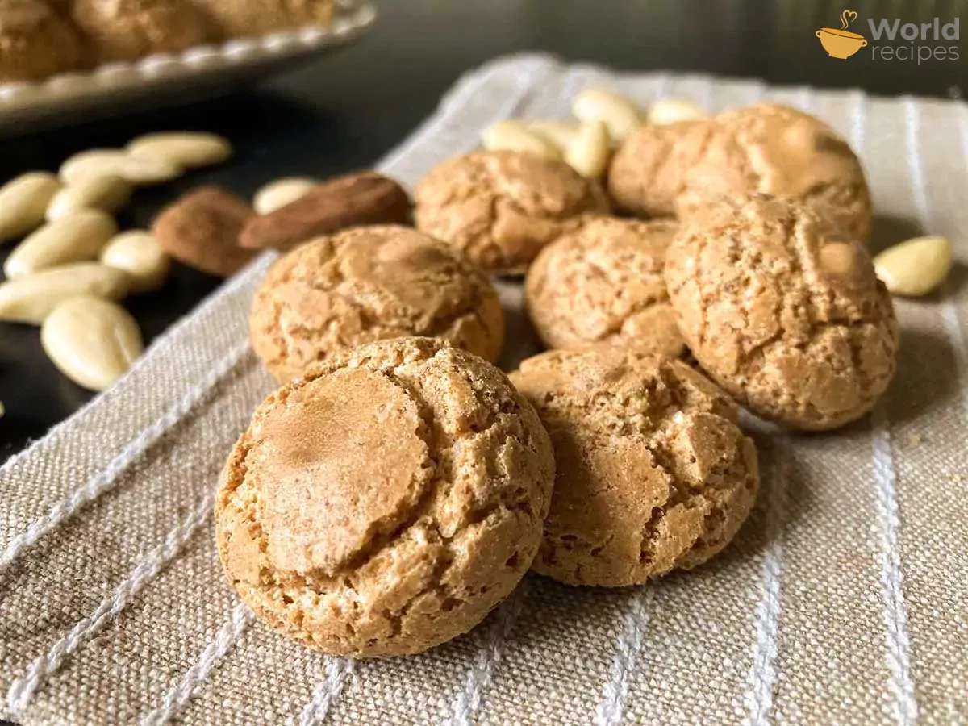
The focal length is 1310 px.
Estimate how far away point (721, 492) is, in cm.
15.8
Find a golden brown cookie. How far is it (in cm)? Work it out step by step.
Position in the image: (384, 498)
Edge pixels: (239, 590), (529, 407)
Size in pixels = sqrt((529 - 239)^2 + (590 - 407)^2) = 343 px
True size ≈ 3.9 cm
Depth = focal length * true size / size in pixels = 1310 * 3.9 / 343 = 14.9 cm
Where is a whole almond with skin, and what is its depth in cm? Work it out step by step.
Position in the image: (330, 212)
Edge pixels: (239, 239), (403, 190)
Size in pixels = sqrt((403 - 239)^2 + (239 - 190)^2) = 171 px
True size ≈ 2.6 cm
Depth = focal length * true size / size in pixels = 1310 * 2.6 / 171 = 19.9 cm
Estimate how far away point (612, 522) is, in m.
0.15
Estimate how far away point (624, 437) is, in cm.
15.7
